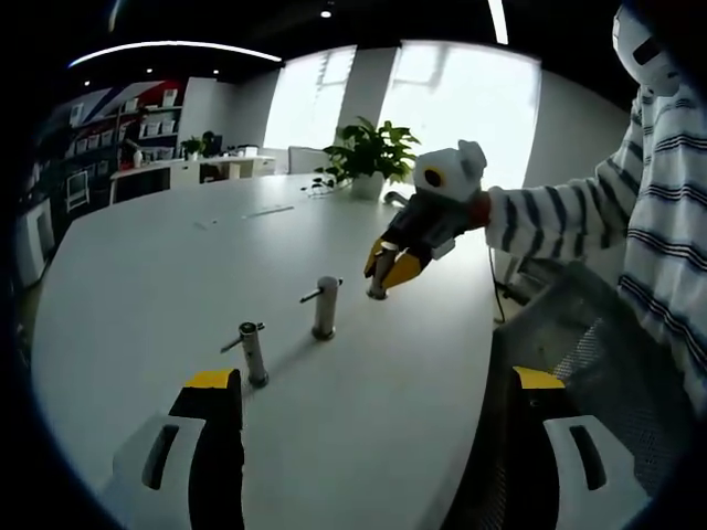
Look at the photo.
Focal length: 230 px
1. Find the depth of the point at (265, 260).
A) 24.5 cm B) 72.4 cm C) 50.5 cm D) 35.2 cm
D
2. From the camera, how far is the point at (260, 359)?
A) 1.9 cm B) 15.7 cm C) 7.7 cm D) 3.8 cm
B
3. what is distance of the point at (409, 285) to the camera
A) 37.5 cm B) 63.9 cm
A
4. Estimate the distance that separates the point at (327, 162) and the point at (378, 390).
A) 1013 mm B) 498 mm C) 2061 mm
C
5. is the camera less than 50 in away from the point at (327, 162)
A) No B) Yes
A
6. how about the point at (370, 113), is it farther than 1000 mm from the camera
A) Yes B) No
A
